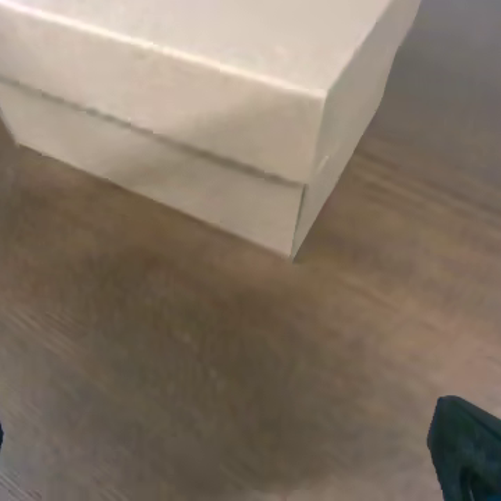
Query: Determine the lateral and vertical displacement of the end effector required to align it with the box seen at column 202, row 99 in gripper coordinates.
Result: 0.6 cm left, 5.2 cm up
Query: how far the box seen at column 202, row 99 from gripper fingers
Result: 11.7 cm
